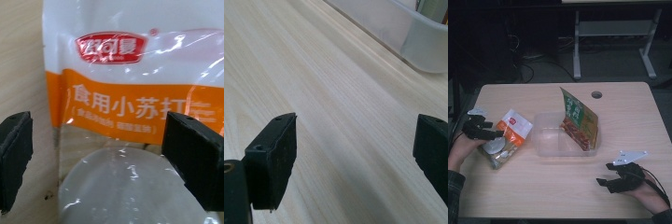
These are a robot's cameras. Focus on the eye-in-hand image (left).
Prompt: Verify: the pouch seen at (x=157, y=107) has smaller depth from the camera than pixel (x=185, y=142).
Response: no

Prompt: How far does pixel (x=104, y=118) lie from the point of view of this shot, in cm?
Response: 13.3 cm

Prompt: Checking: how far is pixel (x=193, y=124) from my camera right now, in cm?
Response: 8.9 cm

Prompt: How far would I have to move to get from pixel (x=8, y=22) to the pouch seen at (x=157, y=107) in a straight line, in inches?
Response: 6.4 in

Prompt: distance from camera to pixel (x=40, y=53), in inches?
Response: 6.9 in

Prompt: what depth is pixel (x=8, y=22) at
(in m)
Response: 0.184 m

